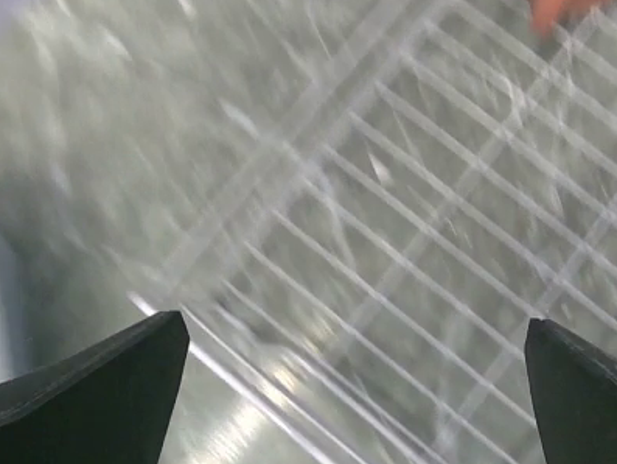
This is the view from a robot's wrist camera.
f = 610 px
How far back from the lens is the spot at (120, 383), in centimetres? 11.7
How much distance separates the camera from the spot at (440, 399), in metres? 0.402
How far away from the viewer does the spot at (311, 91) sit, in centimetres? 44.8
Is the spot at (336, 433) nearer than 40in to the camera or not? Yes.
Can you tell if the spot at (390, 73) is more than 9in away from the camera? Yes.
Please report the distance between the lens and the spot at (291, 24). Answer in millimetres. 459
